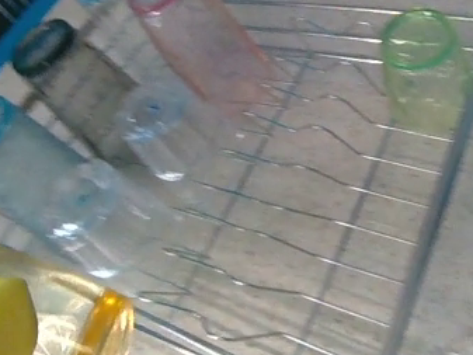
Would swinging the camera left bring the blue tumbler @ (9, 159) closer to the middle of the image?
yes
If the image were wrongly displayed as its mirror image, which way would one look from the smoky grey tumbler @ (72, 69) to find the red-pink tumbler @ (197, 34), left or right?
left
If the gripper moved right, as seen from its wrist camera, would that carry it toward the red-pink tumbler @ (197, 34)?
no
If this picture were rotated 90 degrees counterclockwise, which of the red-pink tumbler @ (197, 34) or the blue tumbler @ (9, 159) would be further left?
the red-pink tumbler
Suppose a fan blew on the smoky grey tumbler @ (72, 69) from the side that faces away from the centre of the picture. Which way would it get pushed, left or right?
right
